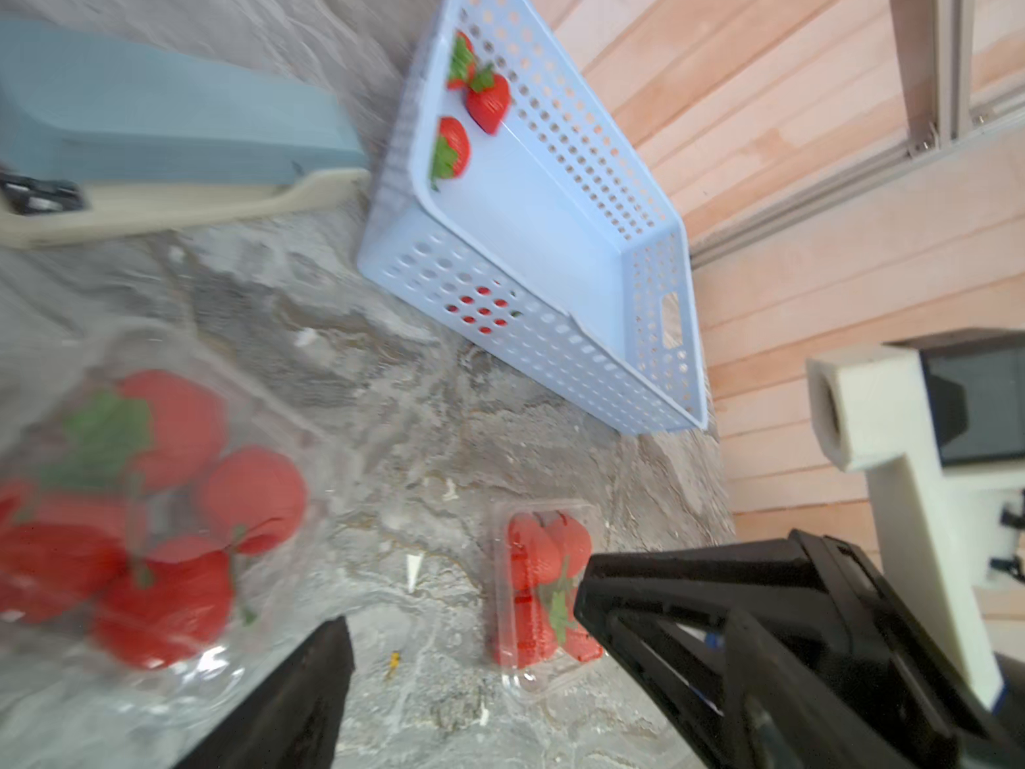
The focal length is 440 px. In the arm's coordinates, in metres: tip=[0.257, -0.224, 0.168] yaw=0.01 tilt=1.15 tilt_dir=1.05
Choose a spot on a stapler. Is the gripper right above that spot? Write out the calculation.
Stapler: pixel (114, 136)
Going straight down, the gripper lands at: (263, 621)
Error right in the image ≈ -0.098 m
Error up in the image ≈ 0.131 m
Image right, in the arm's axes = (cos(yaw), sin(yaw)) = (cos(0.01), sin(0.01)) = (1.000, 0.010)
Image up, in the arm's axes = (-sin(yaw), cos(yaw)) = (-0.010, 1.000)
Move = error right × image right + error up × image up = -0.098 × (1.000, 0.010) + 0.131 × (-0.010, 1.000) = (-0.099, 0.130) m
Target = tip + move = (0.257, -0.224) + (-0.099, 0.130) = (0.158, -0.094) m
Distance to move = √((-0.099)² + 0.130²) = 0.163 m
Lined up (within 0.02 m)? 0.163 ≥ 0.02, so no
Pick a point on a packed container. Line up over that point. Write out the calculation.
Packed container: pixel (548, 534)
Going straight down, the gripper lands at: (263, 621)
Error right in the image ≈ 0.151 m
Error up in the image ≈ 0.044 m
Image right, in the arm's axes = (cos(yaw), sin(yaw)) = (cos(0.01), sin(0.01)) = (1.000, 0.010)
Image up, in the arm's axes = (-sin(yaw), cos(yaw)) = (-0.010, 1.000)
Move = error right × image right + error up × image up = 0.151 × (1.000, 0.010) + 0.044 × (-0.010, 1.000) = (0.151, 0.046) m
Target = tip + move = (0.257, -0.224) + (0.151, 0.046) = (0.408, -0.178) m
Distance to move = √(0.151² + 0.046²) = 0.158 m
Lined up already (within 0.02 m)? 0.158 ≥ 0.02, so no
